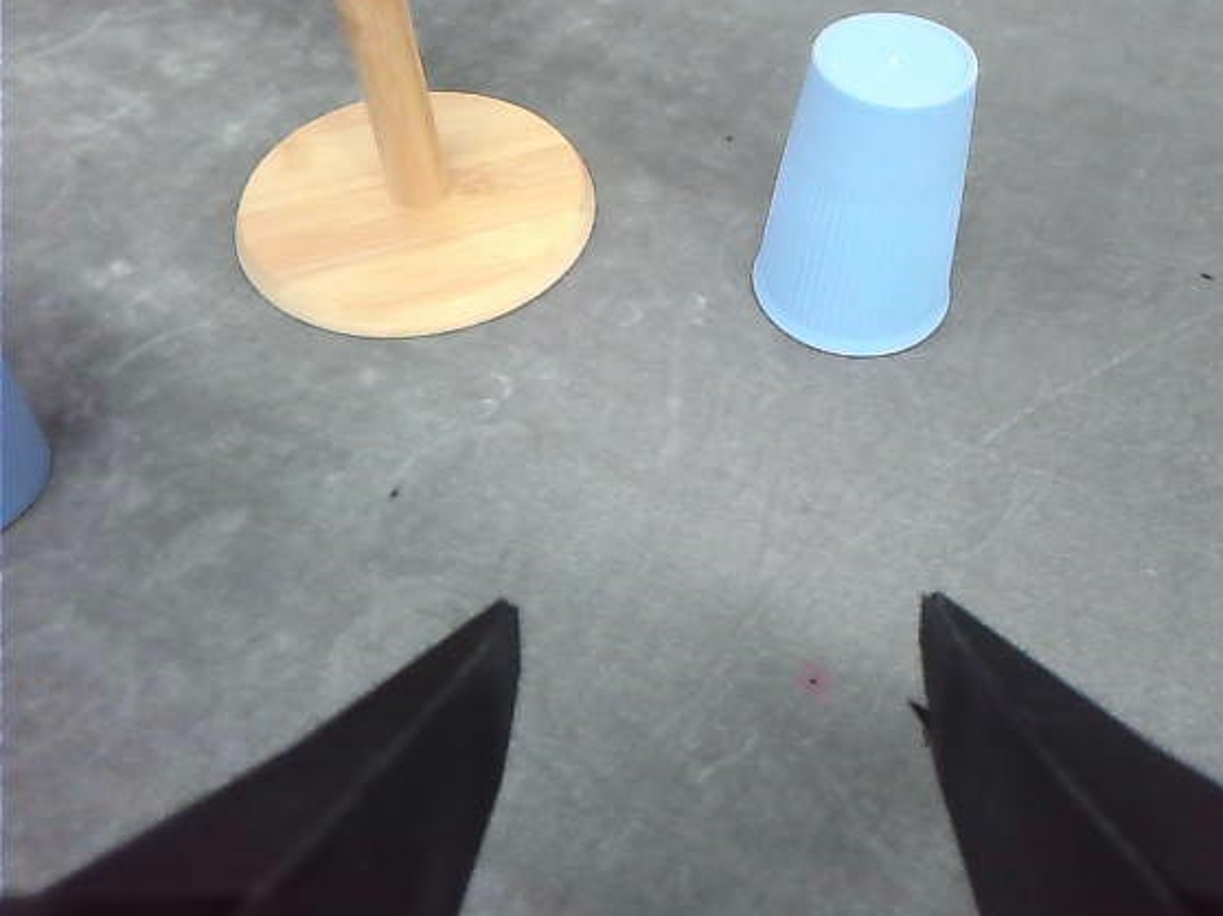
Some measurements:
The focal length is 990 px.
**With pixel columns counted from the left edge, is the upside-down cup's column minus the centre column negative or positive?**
positive

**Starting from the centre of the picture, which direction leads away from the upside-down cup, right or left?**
left

